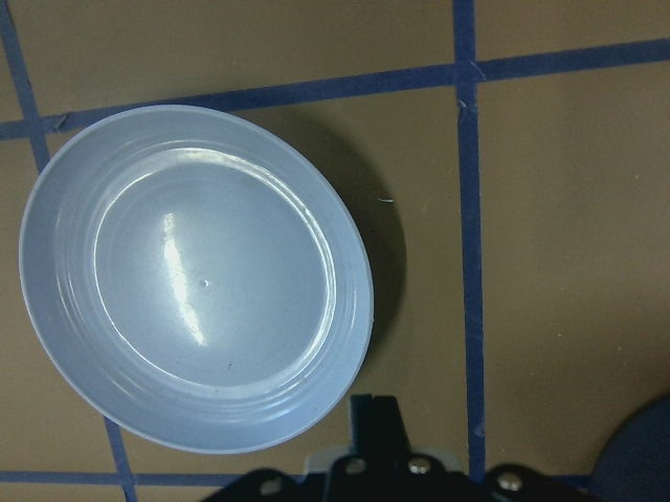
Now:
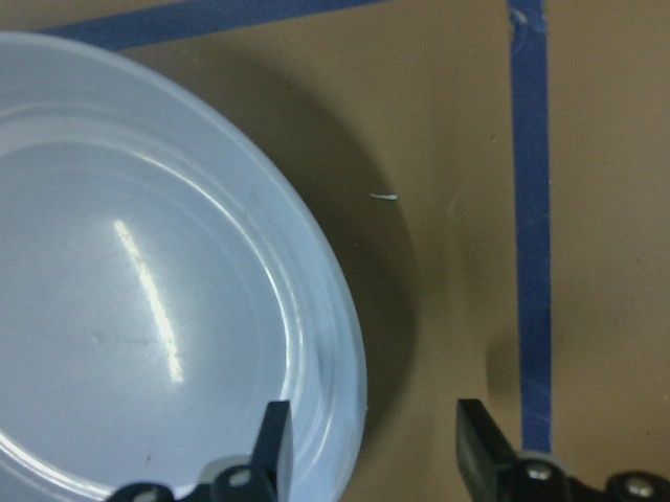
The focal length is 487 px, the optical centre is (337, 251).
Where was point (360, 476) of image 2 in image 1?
[366, 376]
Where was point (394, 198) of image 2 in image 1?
[391, 201]
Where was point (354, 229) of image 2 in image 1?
[368, 219]
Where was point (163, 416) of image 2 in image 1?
[242, 336]
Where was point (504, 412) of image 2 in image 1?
[455, 333]
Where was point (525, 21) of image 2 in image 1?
[465, 106]
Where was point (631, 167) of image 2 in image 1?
[525, 187]
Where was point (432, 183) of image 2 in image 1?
[414, 193]
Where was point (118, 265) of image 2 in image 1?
[222, 238]
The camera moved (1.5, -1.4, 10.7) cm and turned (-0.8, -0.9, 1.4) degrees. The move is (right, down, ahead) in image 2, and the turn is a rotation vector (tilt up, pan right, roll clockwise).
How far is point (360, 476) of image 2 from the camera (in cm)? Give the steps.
Same point in image 1: (366, 376)
Lens distortion: small
Corrected for the turn = (366, 376) rotated by (0.8, 0.9, -1.4) degrees = (377, 368)
Disparity in y = 368 − 476 = -108 px
Pixels from centre = 368 − 251 = 117 px
Depth = (focal length × move down − pixels from centre × move ahead) / disparity = (487 × (-1.4) − 117 × 10.7) / (-108) = (-681.8 − 1251.9) / (-108) = -1933.7 / (-108) = 17.9 cm
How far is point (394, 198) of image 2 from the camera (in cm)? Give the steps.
Same point in image 1: (391, 201)
Lens distortion: small
Corrected for the turn = (391, 201) rotated by (0.8, 0.9, -1.4) degrees = (398, 193)
Disparity in y = 193 − 198 = -5 px, too small to triangulate
Depth ≈ 15.1 cm
